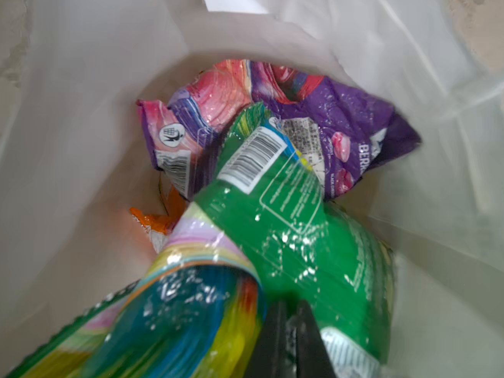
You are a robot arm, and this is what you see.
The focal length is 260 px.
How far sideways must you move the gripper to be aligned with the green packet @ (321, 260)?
0.014 meters right
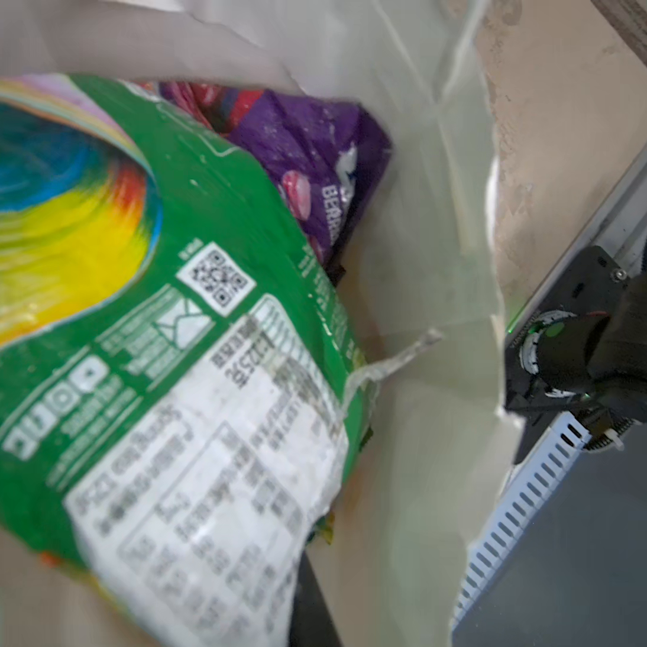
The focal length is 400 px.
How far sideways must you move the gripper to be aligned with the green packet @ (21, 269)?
0.038 meters left
